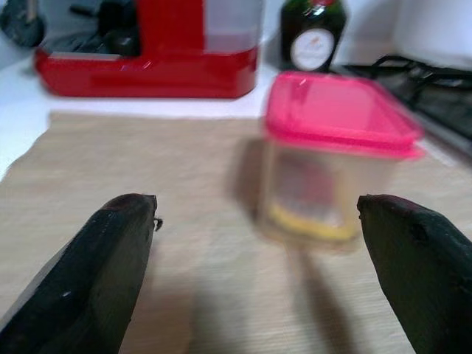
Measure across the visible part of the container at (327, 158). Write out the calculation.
Real size: about 5.1 cm
Edges: (266, 154), (396, 163)
Size in the image = sqrt((396 - 266)^2 + (163 - 154)^2) = 130 px
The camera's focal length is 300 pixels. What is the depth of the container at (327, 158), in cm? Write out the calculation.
Distance from the camera = focal length * real size / size in the image = 300 * 5.1 / 130 = 11.8 cm
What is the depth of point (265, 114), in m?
0.126
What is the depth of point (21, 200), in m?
0.161
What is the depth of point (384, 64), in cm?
47.1
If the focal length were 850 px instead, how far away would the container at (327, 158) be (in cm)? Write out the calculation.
Distance from the camera = focal length * real size / size in the image = 850 * 5.1 / 130 = 33.3 cm
